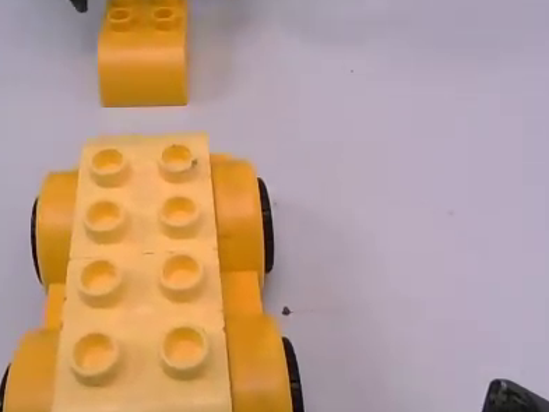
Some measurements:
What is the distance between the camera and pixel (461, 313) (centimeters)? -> 15.5
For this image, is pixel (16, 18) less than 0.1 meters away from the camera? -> Nope
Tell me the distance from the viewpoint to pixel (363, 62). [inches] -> 9.0
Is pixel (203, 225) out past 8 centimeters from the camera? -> Yep
